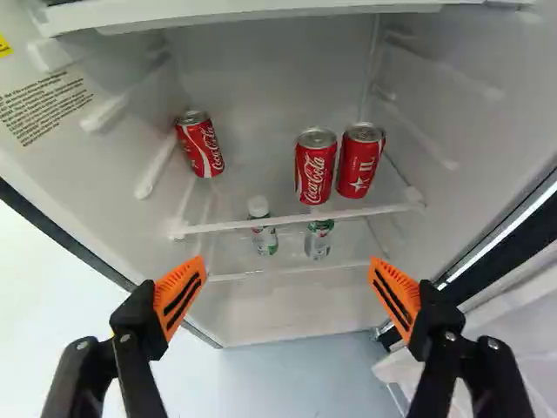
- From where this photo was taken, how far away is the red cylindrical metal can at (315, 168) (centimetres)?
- Roughly 28.1 cm.
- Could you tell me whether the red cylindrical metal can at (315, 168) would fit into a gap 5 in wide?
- Yes.
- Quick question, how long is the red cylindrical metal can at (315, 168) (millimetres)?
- Roughly 111 mm.
